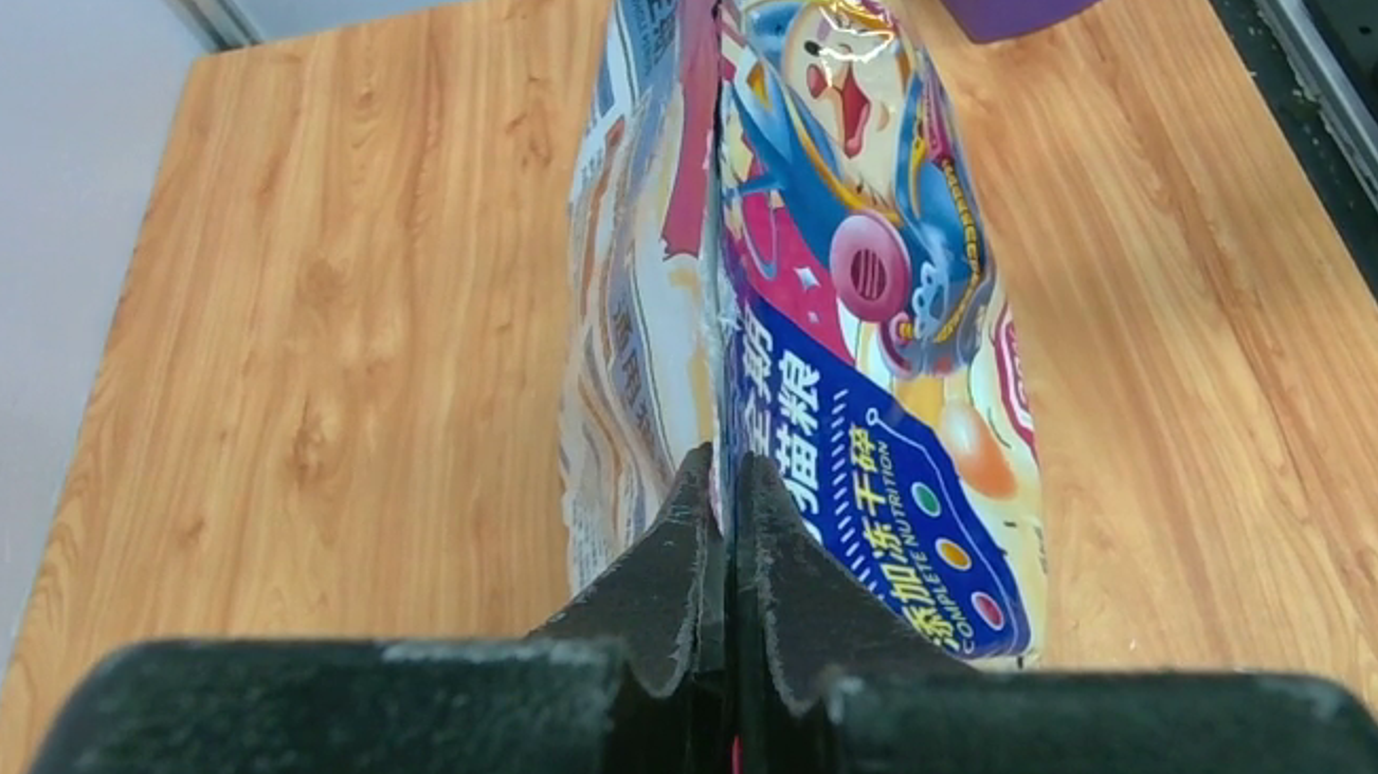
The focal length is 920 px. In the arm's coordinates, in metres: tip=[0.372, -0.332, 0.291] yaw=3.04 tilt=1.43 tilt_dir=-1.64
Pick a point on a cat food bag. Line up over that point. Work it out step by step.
Cat food bag: at (796, 335)
Spot straight below the gripper: (879, 740)
Error right in the image ~ 0.001 m
Error up in the image ~ 0.070 m
Image right, in the arm's axes = (cos(yaw), sin(yaw)) = (cos(3.04), sin(3.04)) = (-0.995, 0.101)
Image up, in the arm's axes = (-sin(yaw), cos(yaw)) = (-0.101, -0.995)
Move = error right * image right + error up * image up = 0.001 * (-0.995, 0.101) + 0.070 * (-0.101, -0.995) = (-0.008, -0.070) m
Goal = tip + move = (0.372, -0.332) + (-0.008, -0.070) = (0.364, -0.402) m
Distance to move = sqrt((-0.008)**2 + (-0.070)**2) = 0.070 m
Already lined up (within 0.02 m)? 0.070 >= 0.02, so no
